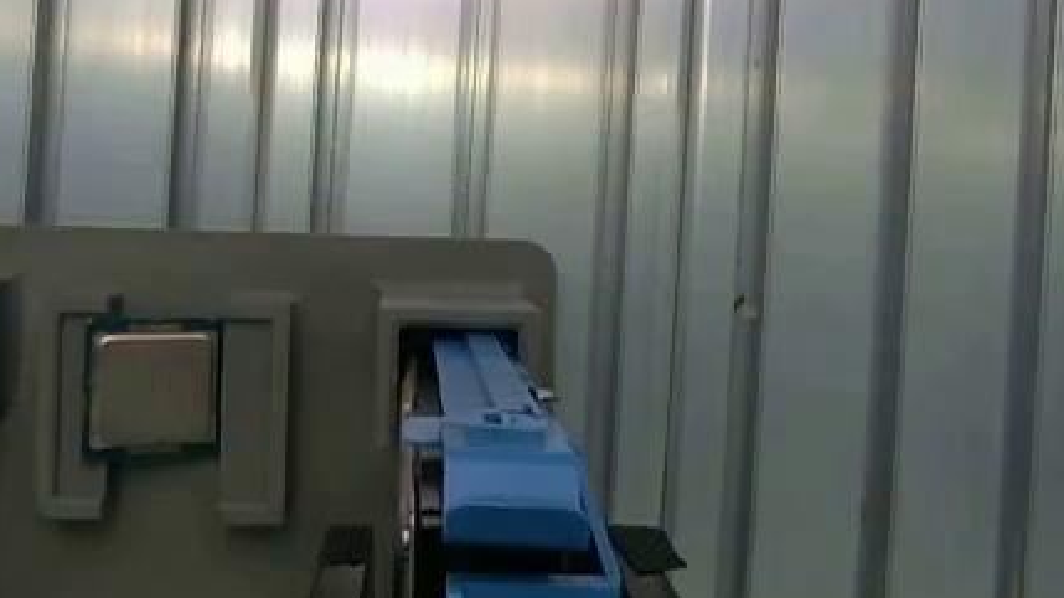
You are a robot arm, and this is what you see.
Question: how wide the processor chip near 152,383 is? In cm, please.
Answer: 3.2 cm.

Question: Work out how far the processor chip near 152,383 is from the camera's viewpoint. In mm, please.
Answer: 256 mm.

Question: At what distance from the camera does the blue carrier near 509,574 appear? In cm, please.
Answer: 11.6 cm.

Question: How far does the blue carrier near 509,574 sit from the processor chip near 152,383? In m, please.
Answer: 0.161 m.

